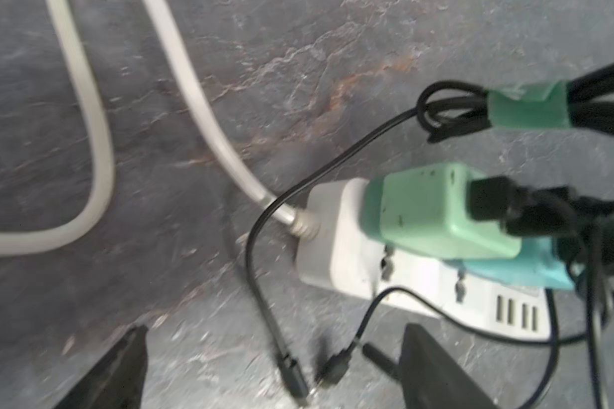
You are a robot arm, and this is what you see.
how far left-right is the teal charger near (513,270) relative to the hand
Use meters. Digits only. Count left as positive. -0.098
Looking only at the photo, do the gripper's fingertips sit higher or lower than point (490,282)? lower
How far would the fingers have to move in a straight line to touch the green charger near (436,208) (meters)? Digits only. 0.070
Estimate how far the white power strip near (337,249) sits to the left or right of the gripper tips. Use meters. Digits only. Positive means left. -0.028
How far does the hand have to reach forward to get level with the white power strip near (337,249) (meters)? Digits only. 0.050
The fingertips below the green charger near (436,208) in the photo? yes
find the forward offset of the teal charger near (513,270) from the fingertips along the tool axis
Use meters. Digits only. 0.040
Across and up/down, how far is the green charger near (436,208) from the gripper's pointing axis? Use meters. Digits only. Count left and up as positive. -0.057, 0.022
